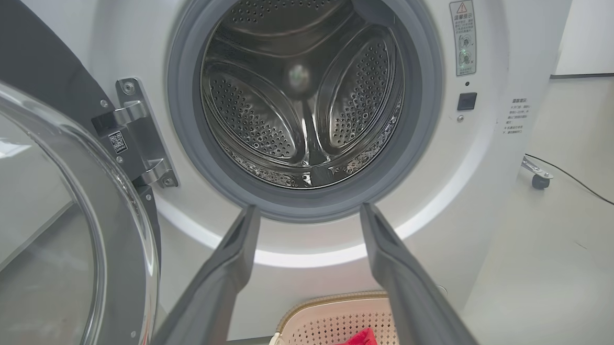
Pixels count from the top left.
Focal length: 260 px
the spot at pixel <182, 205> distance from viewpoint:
0.343 metres.
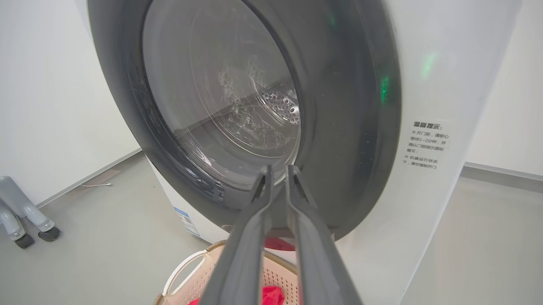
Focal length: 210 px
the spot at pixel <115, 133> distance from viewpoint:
0.945 metres.
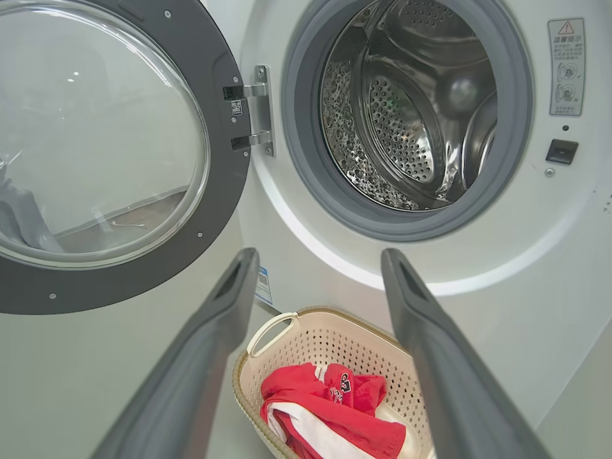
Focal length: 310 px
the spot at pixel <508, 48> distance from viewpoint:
0.260 metres.
